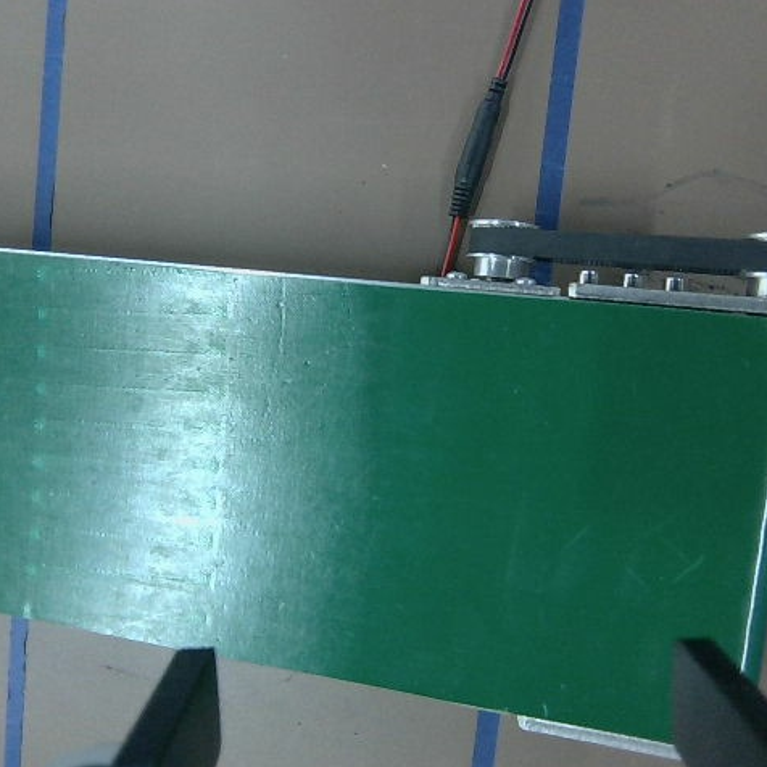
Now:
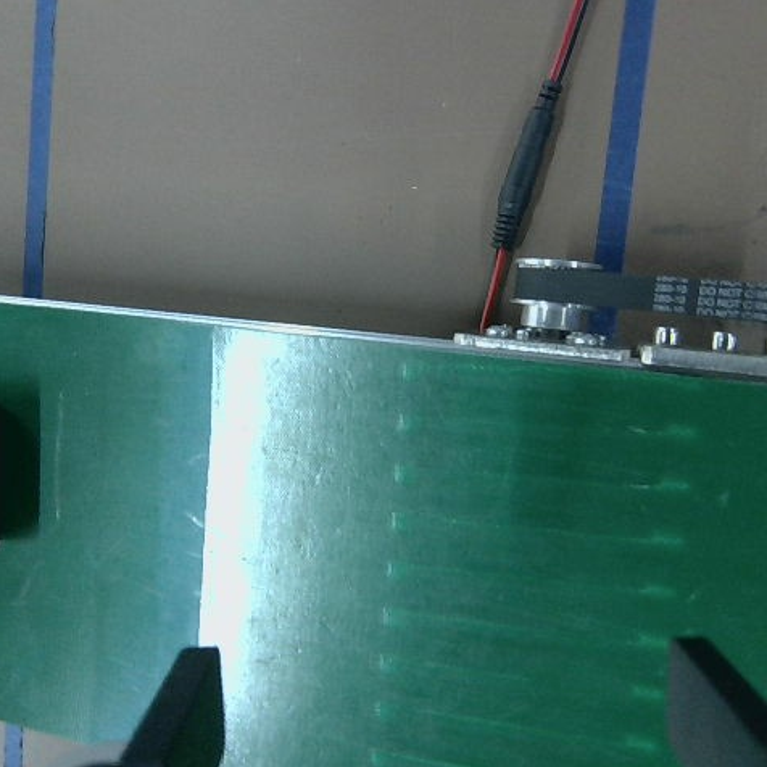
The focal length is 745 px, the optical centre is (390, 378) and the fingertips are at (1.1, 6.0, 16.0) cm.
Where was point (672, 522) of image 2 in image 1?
[589, 419]
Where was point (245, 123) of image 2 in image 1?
[237, 108]
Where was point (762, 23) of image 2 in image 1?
[668, 36]
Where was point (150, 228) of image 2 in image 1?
[151, 194]
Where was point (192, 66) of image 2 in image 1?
[190, 59]
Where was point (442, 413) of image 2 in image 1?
[409, 339]
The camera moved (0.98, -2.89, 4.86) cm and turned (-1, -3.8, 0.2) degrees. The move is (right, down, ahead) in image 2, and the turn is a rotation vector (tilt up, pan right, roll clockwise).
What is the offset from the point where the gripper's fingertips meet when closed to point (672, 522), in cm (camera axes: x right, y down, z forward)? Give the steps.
In image 1: (589, 419)
Lens distortion: small
Corrected for the turn = (589, 419) rotated by (1, 3.8, -0.2) degrees = (643, 406)
Shift in y = 406 − 522 = -116 px
Pixels from centre = 406 − 378 = 28 px
Depth = (focal length × move down − pixels from centre × move ahead) / shift = (745 × (-2.89) − 28 × 4.86) / (-116) = (-2153.05 − 136.08) / (-116) = -2289.13 / (-116) = 19.7 cm
Right of the camera = (x − centre x) × depth / focal length = (672 − 390) × 19.7 / 745 = 7.5 cm
Down from the camera = (y − centre y) × depth / focal length = (522 − 378) × 19.7 / 745 = 3.8 cm
From the fingertips = (right, down, depth) − fingertips = (7.5, 3.8, 19.7) − (1.1, 6.0, 16.0) = (6.4, -2.2, 3.7) cm
Between the fingers? no
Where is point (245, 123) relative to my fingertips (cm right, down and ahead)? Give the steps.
In image 1: (237, 108)
Lens distortion: small
Corrected for the turn = (237, 108) rotated by (1, 3.8, -0.2) degrees = (286, 97)
Shift in x = 286 − 245 = 41 px
Pixels from centre = 286 − 390 = -104 px
Depth = (focal length × move right − pixels from centre × move ahead) / shift = (745 × 0.98 − (-104) × 4.86) / 41 = (730.1 − (-505.44)) / 41 = 1235.54 / 41 = 30.1 cm
Right of the camera = (x − centre x) × depth / focal length = (245 − 390) × 30.1 / 745 = -5.9 cm
Down from the camera = (y − centre y) × depth / focal length = (123 − 378) × 30.1 / 745 = -10.3 cm
From the fingertips = (right, down, depth) − fingertips = (-5.9, -10.3, 30.1) − (1.1, 6.0, 16.0) = (-7.0, -16.3, 14.1) cm
Between the fingers? no
